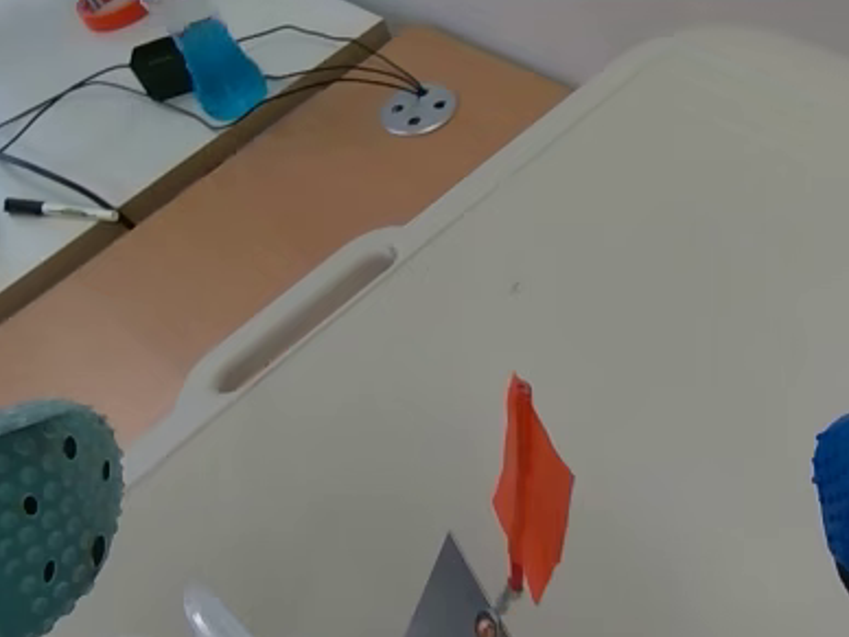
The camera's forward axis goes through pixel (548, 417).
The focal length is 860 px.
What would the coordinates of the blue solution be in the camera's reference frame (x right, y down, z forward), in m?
(-0.315, -0.332, 0.848)
